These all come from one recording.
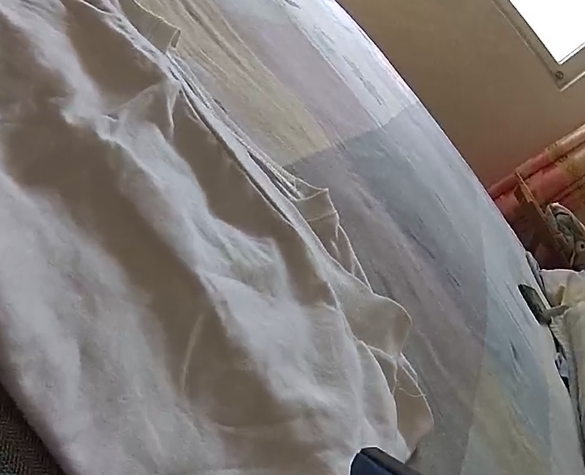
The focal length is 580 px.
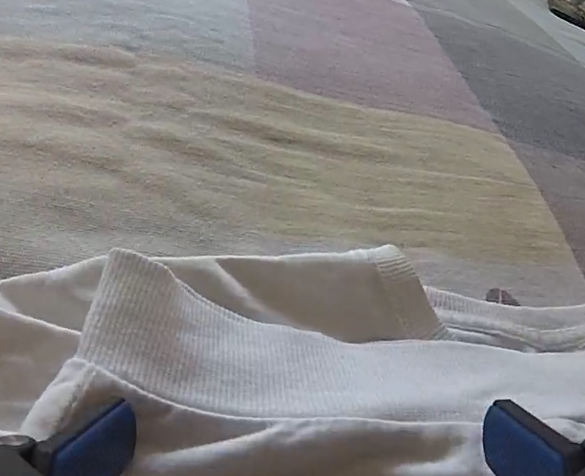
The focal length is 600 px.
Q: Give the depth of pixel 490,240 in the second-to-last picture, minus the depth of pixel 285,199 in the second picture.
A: 730 mm
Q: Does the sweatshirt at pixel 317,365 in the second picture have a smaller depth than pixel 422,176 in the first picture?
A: yes
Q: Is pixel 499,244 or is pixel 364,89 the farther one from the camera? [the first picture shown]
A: pixel 499,244
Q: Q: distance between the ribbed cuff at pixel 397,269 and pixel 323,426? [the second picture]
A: 86 mm
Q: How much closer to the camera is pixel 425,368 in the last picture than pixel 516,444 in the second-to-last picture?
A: 287 mm
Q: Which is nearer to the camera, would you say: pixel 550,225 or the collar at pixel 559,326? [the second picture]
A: the collar at pixel 559,326
